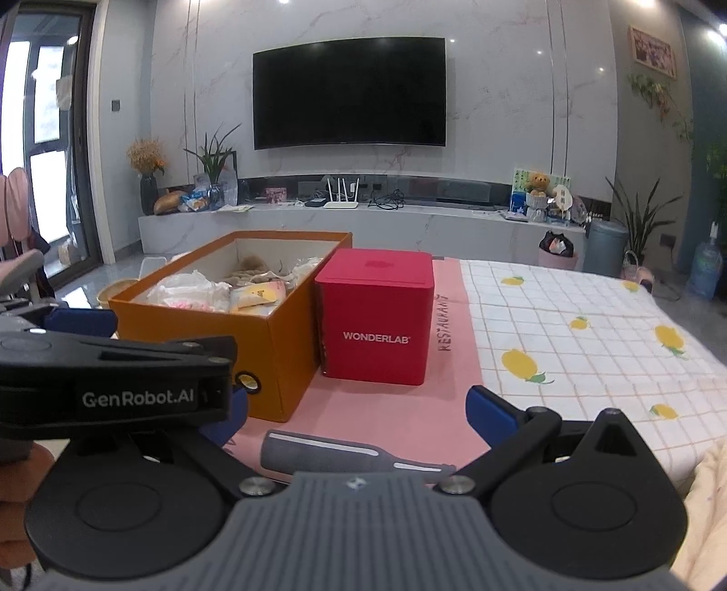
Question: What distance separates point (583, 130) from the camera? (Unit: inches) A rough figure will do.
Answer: It's about 61 inches away.

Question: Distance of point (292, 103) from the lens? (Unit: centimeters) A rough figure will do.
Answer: 178 centimeters.

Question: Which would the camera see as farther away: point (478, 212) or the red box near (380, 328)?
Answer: Probably point (478, 212).

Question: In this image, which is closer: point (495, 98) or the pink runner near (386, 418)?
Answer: The closer one is the pink runner near (386, 418).

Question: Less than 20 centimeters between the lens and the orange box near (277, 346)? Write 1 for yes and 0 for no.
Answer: 0

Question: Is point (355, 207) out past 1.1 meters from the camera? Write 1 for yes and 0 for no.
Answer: 1

